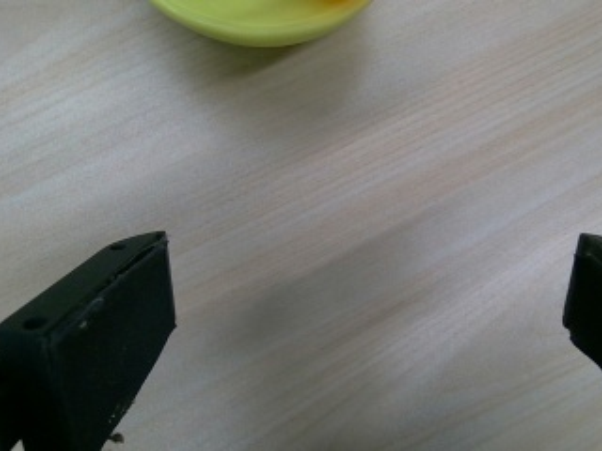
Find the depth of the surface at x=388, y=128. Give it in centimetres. Approximately 13.9 cm.
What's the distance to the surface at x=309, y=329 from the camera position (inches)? Estimated at 5.2 in.
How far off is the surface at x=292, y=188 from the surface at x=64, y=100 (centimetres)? That's roughly 7.8 cm.
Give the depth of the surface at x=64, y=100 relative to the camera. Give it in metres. That's 0.136 m.
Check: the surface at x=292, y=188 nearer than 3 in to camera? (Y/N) N
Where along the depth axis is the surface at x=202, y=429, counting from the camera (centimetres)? Looks like 12.9 cm.
